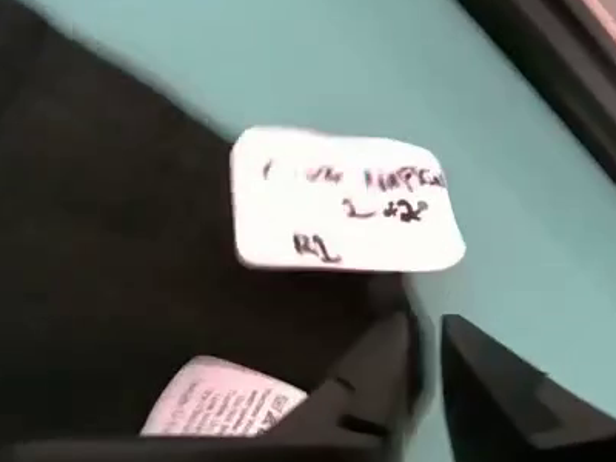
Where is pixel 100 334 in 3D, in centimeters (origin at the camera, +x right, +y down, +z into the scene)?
(-3.9, 2.0, 10.0)

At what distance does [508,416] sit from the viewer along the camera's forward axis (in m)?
0.062

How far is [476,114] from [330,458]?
0.119 meters

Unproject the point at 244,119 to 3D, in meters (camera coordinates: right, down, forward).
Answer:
(-0.014, -0.025, 0.117)

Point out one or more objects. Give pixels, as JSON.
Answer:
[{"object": "white tag", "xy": [344, 199]}]

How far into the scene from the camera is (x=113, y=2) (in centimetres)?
11.7

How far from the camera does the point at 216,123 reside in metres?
0.115

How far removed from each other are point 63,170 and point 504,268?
4.20 inches

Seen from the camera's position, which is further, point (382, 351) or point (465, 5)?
point (465, 5)

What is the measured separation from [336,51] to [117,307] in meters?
0.079

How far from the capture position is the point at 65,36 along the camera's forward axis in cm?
11.2

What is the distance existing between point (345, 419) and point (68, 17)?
0.102 metres

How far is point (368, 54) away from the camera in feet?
0.426

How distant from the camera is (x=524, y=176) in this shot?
0.134 m

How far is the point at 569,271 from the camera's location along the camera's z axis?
137 mm

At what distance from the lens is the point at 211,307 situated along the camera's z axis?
10.5 centimetres

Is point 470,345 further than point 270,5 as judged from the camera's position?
No

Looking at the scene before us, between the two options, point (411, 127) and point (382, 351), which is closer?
point (382, 351)
